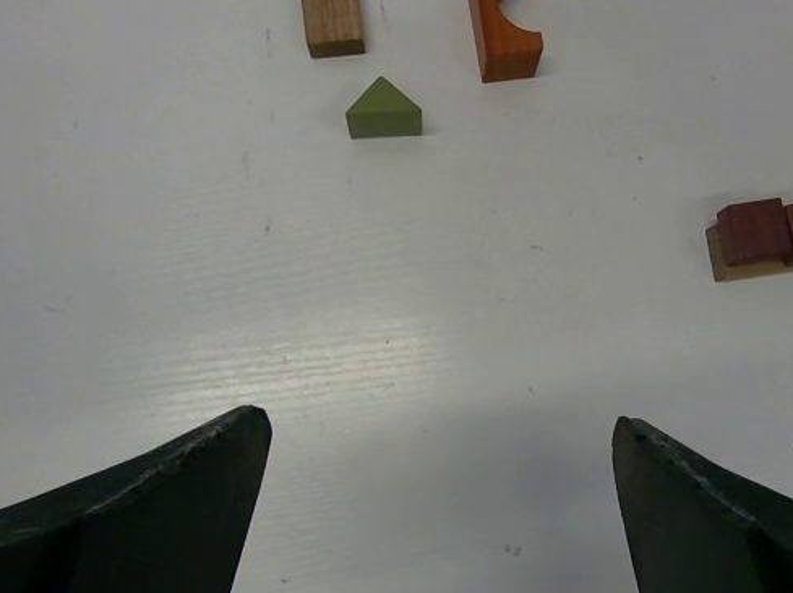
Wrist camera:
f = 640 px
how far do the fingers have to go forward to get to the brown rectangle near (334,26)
26.0 centimetres forward.
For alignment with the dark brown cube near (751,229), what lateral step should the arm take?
15.2 centimetres right, approximately.
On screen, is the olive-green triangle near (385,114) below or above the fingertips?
The olive-green triangle near (385,114) appears above the fingertips in the 2D image.
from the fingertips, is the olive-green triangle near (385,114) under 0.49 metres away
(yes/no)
yes
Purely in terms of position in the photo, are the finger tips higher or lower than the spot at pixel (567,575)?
In the photo, the finger tips appear higher than the spot at pixel (567,575).
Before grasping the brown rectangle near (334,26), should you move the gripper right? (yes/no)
no
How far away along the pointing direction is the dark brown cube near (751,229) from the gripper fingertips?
17.4 centimetres forward.
